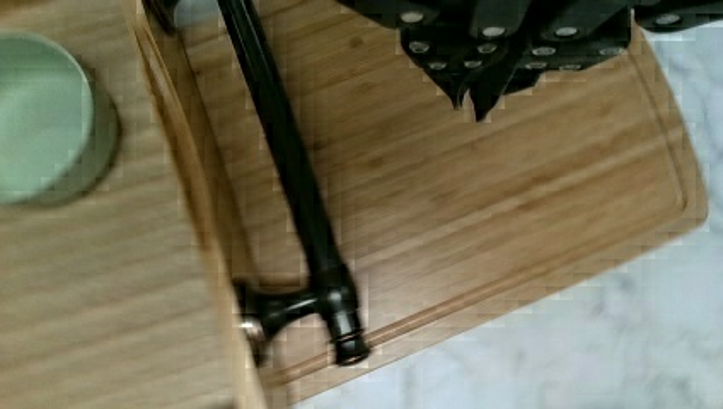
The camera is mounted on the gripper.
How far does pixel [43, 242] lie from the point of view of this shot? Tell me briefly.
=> About 36.1 centimeters.
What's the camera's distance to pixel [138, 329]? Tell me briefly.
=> It's roughly 35.6 centimeters from the lens.
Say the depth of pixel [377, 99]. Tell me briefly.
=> Roughly 40.9 centimeters.
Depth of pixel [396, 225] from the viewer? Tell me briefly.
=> The camera is 39.4 centimeters from pixel [396, 225].
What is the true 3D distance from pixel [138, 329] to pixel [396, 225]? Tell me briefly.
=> 19.2 centimeters
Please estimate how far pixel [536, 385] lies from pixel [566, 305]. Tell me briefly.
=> Roughly 6.4 centimeters in a straight line.
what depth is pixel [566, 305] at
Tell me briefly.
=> I'd estimate 40.1 centimeters.
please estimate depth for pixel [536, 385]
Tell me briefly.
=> 39.1 centimeters.
